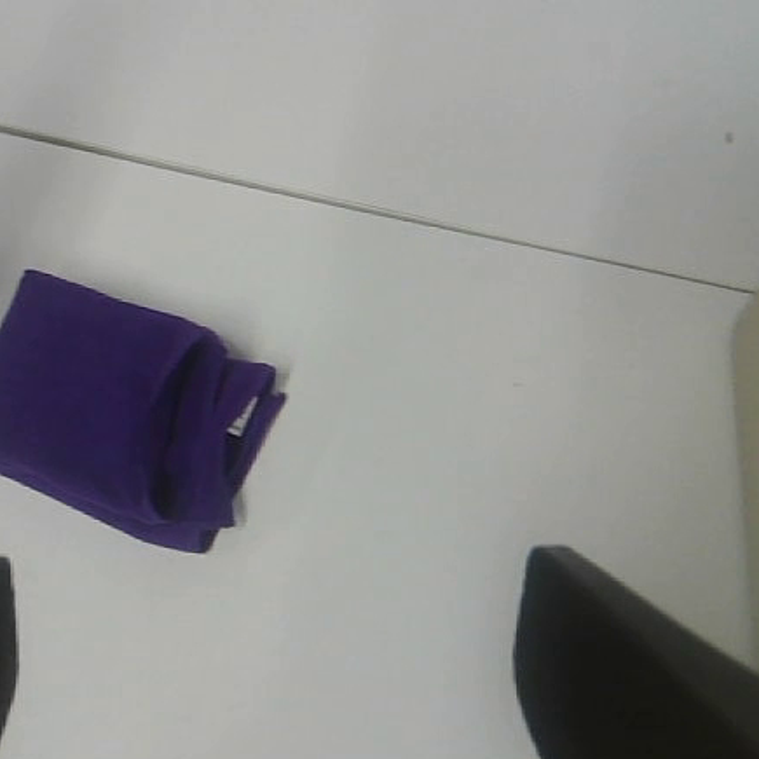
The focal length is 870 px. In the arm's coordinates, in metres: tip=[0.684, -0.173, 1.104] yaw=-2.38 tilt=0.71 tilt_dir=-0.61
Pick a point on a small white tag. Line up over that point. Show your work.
Small white tag: pixel (236, 428)
Going straight down, the gripper lands at: (360, 666)
Offset right in the picture ≈ -0.065 m
Offset up in the picture ≈ 0.128 m
Picture right, in the arm's axes = (cos(yaw), sin(yaw)) = (cos(-2.38), sin(-2.38)) = (-0.724, -0.690)
Picture up, in the arm's axes = (-sin(yaw), cos(yaw)) = (0.690, -0.724)
Move = offset right × picture right + offset up × picture up = -0.065 × (-0.724, -0.690) + 0.128 × (0.690, -0.724) = (0.135, -0.048) m
New position = tip + move = (0.684, -0.173) + (0.135, -0.048) = (0.819, -0.221) m
Distance to move = √(0.135² + (-0.048)²) = 0.143 m
Lined up before moving (within 0.02 m)? 0.143 ≥ 0.02, so no
